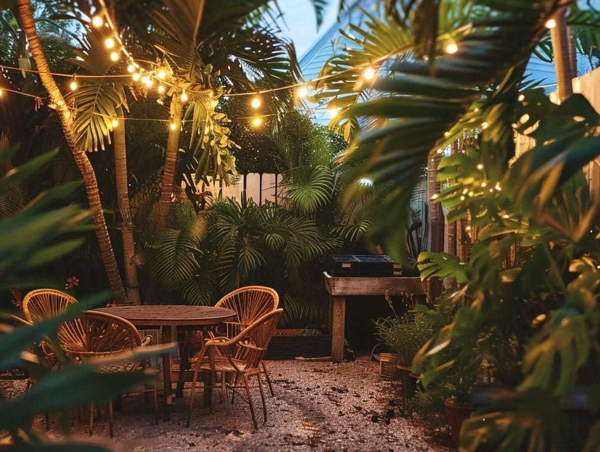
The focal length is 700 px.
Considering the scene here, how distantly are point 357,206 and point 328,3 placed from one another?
5.71m

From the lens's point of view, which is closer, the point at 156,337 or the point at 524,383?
the point at 524,383

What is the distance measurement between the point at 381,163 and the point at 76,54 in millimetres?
4085

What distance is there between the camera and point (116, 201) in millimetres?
7426

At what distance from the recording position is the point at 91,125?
5.76 metres

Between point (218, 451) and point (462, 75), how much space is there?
2369mm

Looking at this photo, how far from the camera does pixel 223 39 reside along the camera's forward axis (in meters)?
2.93

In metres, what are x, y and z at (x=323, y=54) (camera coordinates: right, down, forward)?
(0.25, -1.85, 7.57)

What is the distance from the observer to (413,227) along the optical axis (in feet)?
26.0

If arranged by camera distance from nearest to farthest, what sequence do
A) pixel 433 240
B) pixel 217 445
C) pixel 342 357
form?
1. pixel 217 445
2. pixel 433 240
3. pixel 342 357

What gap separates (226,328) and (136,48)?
214cm

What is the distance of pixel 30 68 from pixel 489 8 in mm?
5635

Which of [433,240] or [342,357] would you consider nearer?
[433,240]

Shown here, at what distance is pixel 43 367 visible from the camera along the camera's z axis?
7.40 ft

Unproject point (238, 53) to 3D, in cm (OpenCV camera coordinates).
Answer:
(-42, -118, 480)

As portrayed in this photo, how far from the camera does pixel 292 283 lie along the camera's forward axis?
7.16 m

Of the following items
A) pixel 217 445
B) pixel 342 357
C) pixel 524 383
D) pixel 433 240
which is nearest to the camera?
pixel 524 383

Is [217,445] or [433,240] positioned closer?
[217,445]

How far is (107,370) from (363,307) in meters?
3.45

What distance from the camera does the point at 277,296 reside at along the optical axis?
15.9 feet

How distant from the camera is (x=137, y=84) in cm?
600

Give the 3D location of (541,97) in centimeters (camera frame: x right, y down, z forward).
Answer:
(95, -51, 280)

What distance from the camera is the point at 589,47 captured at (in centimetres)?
475
